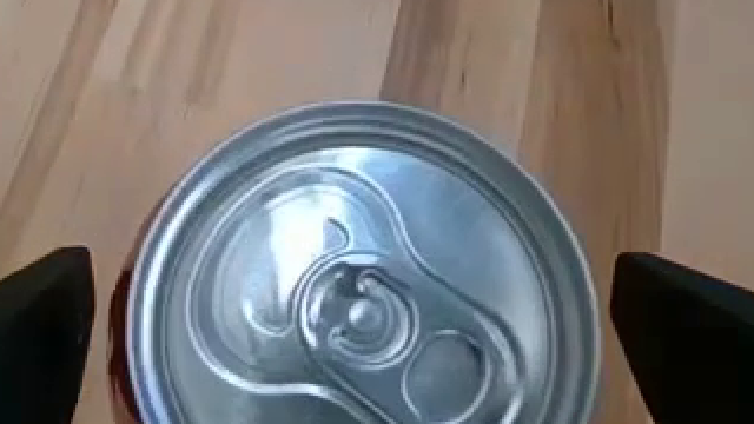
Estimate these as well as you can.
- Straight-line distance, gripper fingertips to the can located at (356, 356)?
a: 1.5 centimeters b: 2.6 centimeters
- b
